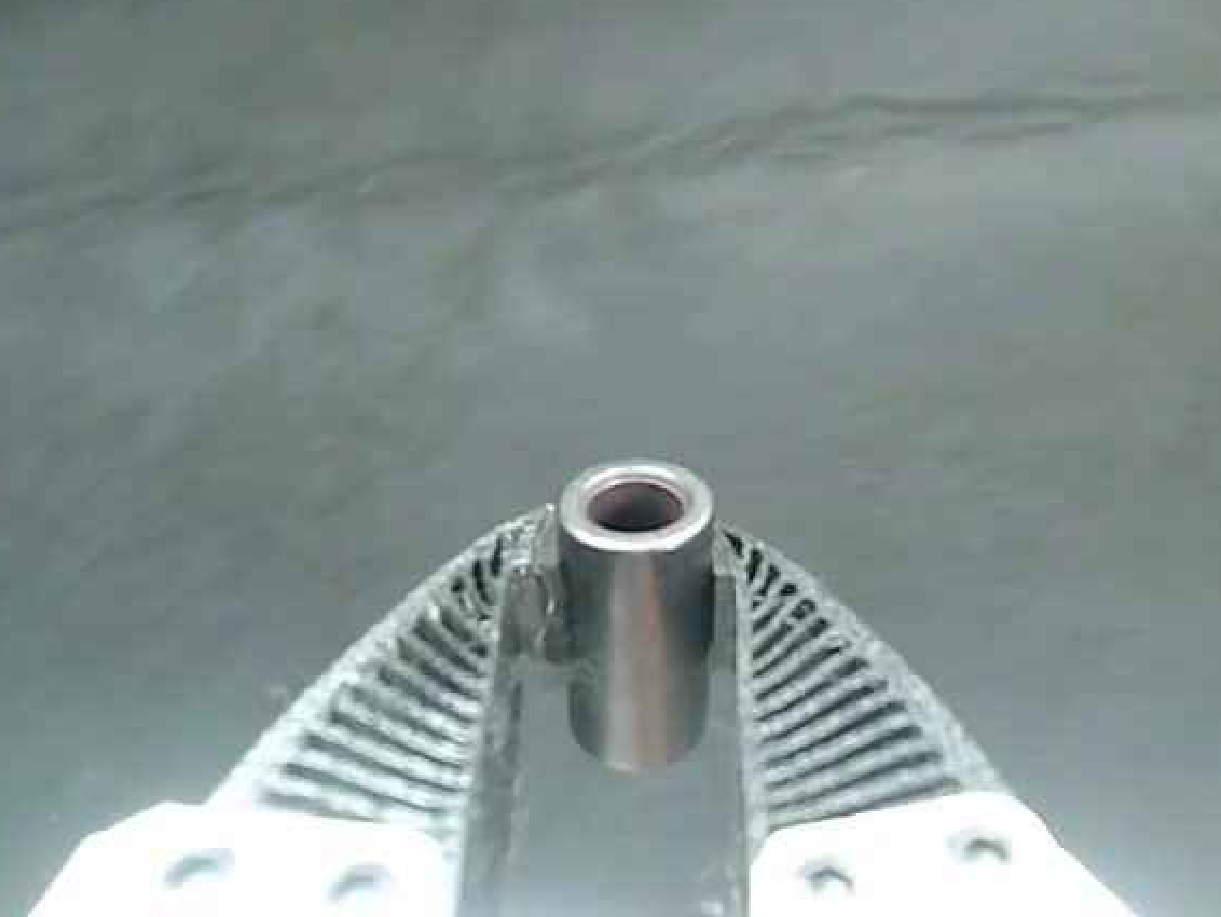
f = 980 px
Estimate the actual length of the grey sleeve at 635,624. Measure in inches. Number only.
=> 1.7
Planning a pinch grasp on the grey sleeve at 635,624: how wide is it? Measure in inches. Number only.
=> 0.8
